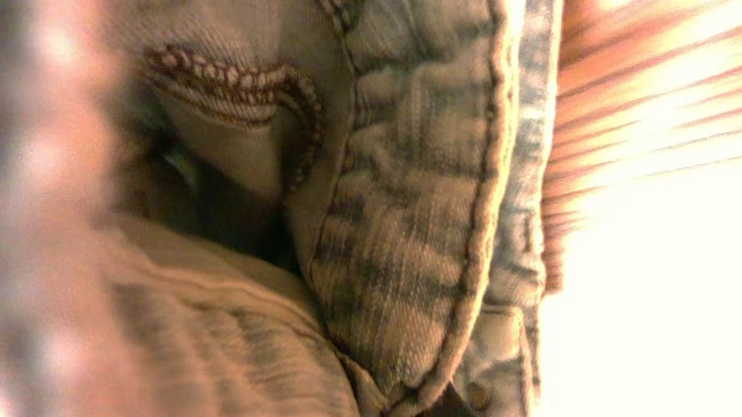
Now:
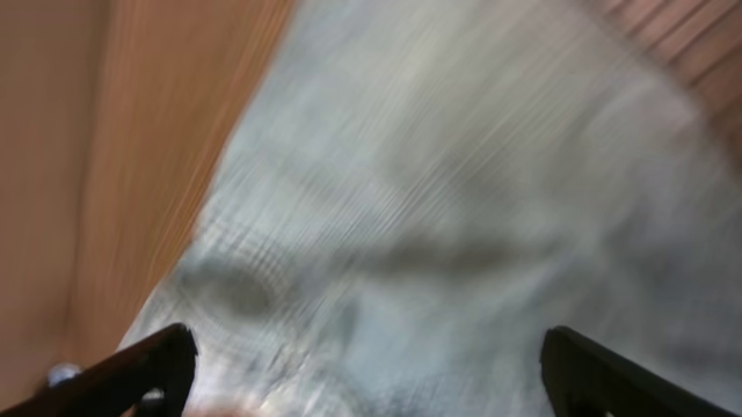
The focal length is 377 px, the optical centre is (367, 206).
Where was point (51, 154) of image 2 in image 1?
out of view
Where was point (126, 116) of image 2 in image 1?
out of view
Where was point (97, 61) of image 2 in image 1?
out of view
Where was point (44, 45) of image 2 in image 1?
out of view
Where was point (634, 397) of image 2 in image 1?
on the gripper
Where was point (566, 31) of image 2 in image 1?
out of view
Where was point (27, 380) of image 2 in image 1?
out of view
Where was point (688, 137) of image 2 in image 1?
out of view
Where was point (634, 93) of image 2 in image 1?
out of view
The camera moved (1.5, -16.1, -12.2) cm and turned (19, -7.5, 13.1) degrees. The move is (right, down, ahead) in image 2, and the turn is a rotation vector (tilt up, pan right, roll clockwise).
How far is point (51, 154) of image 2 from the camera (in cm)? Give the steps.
Match in image 1: out of view, so can't triangulate
Depth by eye ≈ 37.0 cm
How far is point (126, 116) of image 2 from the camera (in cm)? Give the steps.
Match in image 1: out of view, so can't triangulate
Depth by eye ≈ 33.3 cm
